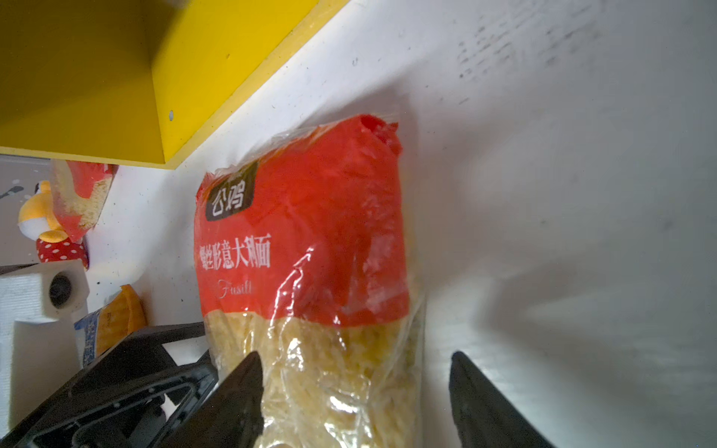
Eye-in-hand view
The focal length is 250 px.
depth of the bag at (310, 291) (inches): 3.9
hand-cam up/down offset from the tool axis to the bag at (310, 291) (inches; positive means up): +0.8
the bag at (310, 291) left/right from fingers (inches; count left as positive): +0.7
